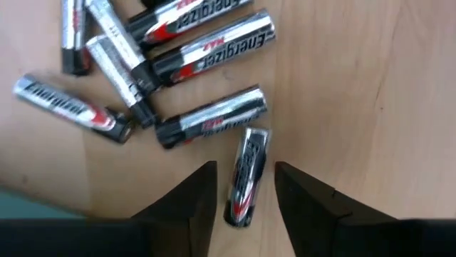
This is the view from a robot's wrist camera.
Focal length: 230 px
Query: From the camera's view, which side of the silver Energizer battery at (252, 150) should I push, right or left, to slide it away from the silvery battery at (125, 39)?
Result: left
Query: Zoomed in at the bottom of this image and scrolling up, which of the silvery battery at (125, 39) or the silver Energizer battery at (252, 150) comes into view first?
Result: the silver Energizer battery
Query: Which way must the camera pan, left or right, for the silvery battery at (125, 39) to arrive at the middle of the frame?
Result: left
